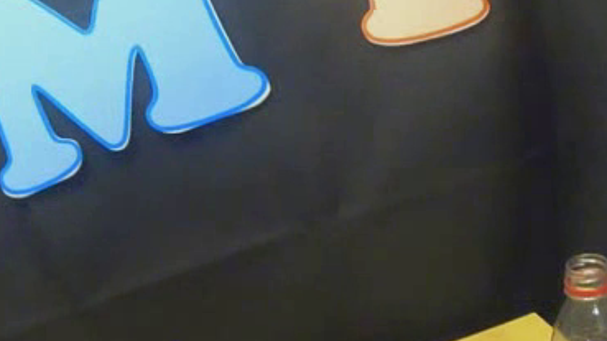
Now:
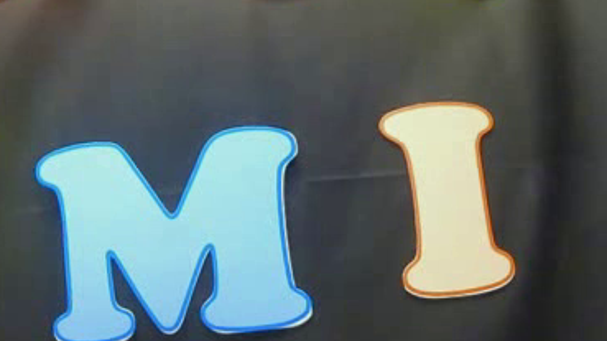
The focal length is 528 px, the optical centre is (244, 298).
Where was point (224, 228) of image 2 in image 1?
[146, 27]
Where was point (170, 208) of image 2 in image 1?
[83, 25]
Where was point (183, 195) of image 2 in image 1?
[93, 9]
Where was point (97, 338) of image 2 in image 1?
[46, 178]
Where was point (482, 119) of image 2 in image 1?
out of view
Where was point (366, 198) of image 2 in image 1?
out of view
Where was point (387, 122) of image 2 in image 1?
out of view
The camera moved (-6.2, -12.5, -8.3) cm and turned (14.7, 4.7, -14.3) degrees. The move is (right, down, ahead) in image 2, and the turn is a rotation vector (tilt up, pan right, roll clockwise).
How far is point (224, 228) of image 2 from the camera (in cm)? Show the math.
In image 1: (146, 27)
Lens distortion: too large to triangulate
Depth ≈ 68.1 cm
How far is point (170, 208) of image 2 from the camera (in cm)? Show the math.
In image 1: (83, 25)
Lens distortion: too large to triangulate
Depth ≈ 67.8 cm
